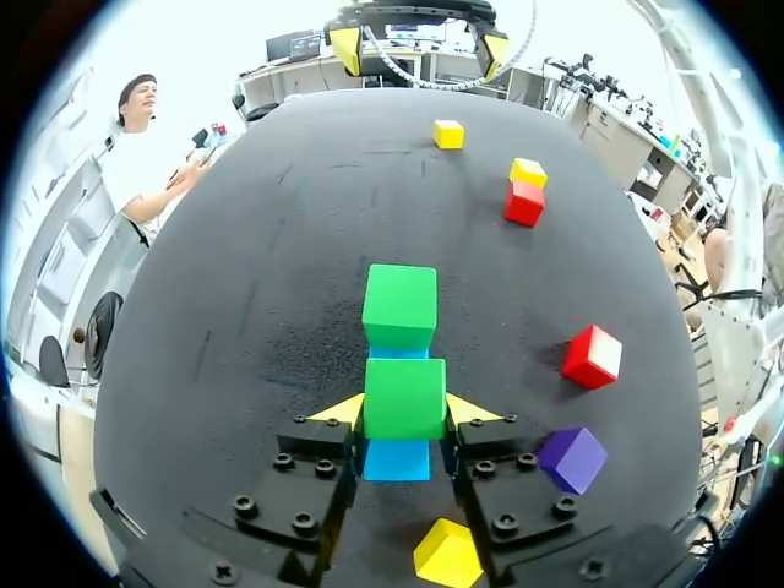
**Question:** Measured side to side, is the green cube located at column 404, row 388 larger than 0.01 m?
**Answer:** yes

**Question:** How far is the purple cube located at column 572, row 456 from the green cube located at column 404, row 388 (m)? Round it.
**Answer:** approximately 0.10 m

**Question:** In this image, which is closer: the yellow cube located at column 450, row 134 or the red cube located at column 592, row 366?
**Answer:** the red cube

